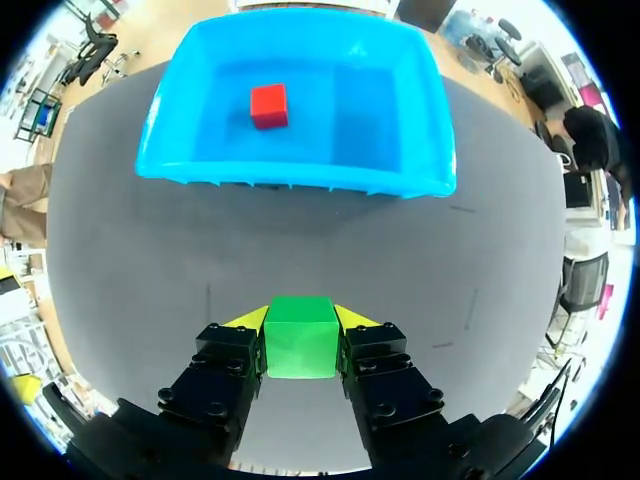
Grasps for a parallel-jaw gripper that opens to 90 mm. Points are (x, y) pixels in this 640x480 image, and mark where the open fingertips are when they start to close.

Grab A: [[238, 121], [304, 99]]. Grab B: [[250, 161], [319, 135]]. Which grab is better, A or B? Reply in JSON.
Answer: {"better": "A", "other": "misses"}

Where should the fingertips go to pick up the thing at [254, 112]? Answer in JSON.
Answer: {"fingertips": [[244, 115], [300, 109]]}

